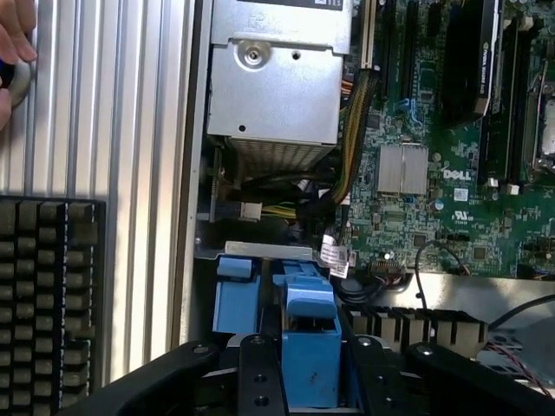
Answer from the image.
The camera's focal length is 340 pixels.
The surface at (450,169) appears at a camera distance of 12.4 inches.
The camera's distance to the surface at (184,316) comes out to 6.3 inches.
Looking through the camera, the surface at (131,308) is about 13.1 inches away.
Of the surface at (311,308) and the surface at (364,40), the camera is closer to the surface at (311,308).
